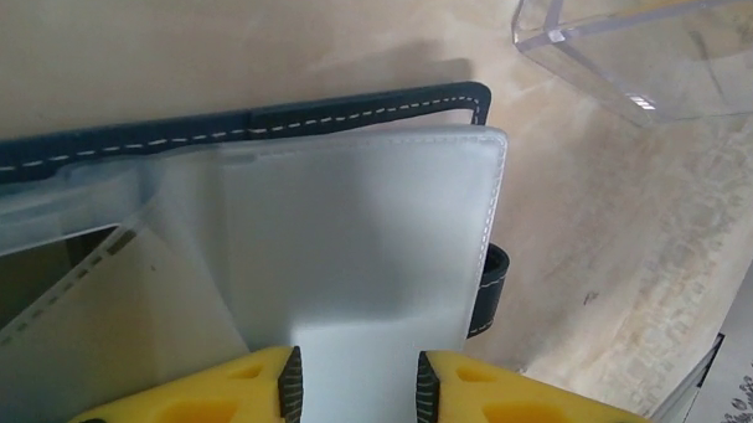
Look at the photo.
In this wrist-cam shot, should you move up or down to point straight at the card holder at x=365, y=228?

up

How far away along the pointing direction is the card holder at x=365, y=228 from the gripper fingertips?

0.007 m

